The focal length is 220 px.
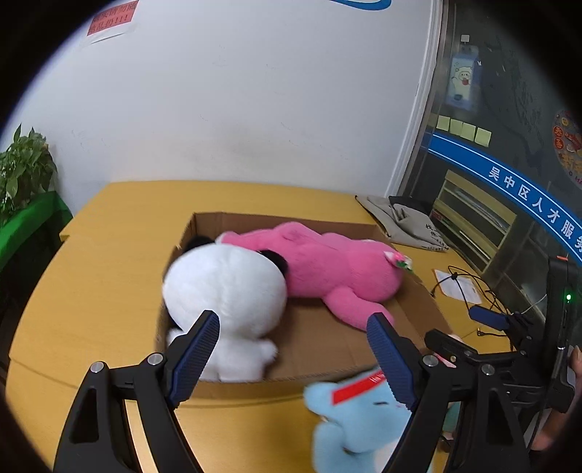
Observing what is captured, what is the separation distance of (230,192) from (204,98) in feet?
1.20

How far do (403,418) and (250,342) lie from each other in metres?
0.20

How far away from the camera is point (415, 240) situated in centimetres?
71.2

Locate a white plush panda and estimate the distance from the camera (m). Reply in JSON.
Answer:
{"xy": [226, 291], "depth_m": 0.225}

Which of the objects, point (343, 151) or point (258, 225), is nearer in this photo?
point (258, 225)

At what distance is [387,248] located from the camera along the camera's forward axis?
391 millimetres

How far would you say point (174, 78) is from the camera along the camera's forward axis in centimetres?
51.7

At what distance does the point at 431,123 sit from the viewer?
81.1cm

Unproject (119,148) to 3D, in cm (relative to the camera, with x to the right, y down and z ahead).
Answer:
(-65.2, -38.8, 59.6)

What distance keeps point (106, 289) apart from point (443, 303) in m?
0.78

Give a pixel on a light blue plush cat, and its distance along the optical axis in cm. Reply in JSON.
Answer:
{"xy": [360, 422], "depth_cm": 17.1}

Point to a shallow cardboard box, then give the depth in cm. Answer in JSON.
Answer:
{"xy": [422, 313], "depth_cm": 38.0}

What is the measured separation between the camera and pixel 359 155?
0.90 metres

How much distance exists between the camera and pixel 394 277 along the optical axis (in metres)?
0.38

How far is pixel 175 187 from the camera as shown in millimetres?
698

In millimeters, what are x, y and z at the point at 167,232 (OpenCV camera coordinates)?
(-303, -46, 485)

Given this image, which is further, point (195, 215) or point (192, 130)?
point (192, 130)

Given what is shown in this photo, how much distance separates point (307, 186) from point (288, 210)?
0.891ft

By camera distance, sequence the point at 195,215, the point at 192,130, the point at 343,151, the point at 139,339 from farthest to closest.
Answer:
the point at 343,151 → the point at 192,130 → the point at 195,215 → the point at 139,339

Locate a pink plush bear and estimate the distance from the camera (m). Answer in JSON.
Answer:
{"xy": [335, 266], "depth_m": 0.369}

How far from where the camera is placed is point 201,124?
0.66 metres
